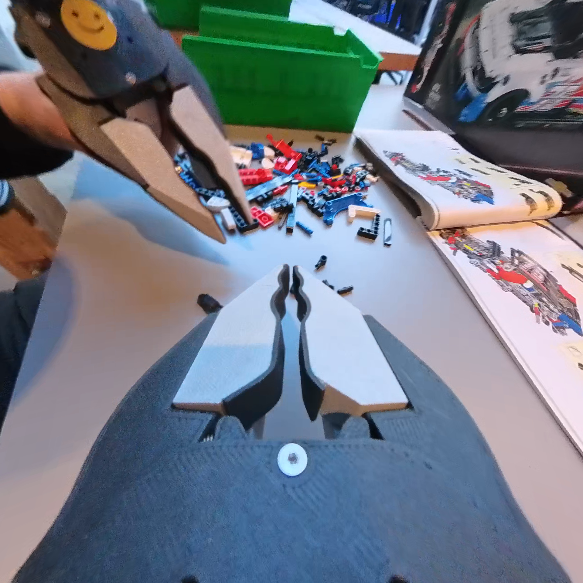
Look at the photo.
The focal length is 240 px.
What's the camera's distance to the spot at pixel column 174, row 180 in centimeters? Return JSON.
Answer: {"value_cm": 17.2}
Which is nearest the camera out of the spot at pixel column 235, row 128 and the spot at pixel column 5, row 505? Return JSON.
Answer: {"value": "spot at pixel column 5, row 505"}
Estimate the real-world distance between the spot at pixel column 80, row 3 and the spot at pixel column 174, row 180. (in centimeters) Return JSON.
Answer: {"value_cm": 10.2}
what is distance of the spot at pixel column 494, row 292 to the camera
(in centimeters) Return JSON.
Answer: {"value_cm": 25.0}
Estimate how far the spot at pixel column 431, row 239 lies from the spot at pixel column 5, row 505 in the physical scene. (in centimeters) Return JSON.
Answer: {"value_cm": 40.0}
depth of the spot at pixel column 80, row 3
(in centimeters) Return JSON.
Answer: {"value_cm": 14.1}
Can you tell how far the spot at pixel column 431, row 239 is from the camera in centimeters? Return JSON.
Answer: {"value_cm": 29.1}
